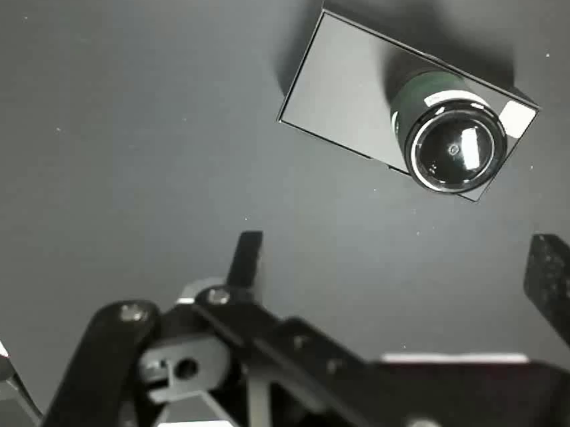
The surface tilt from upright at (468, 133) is 87°.
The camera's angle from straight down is 30°.
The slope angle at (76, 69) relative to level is 0°.
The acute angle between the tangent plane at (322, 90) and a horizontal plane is 1°.
